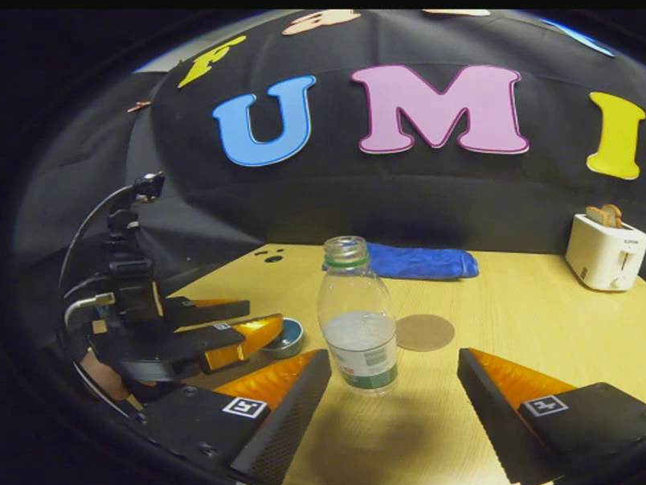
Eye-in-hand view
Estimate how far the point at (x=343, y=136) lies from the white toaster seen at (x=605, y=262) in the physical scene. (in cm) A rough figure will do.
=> Looks like 73 centimetres.
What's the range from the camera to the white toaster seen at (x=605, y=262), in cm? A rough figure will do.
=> The depth is 32 centimetres.
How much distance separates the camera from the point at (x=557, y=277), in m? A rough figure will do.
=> 0.44 metres from the camera.
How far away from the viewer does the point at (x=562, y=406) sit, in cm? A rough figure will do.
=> 4 centimetres, roughly.
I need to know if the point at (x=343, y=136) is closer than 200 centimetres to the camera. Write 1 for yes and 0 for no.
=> 1
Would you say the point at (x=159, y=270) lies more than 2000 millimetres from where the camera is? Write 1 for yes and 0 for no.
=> 0
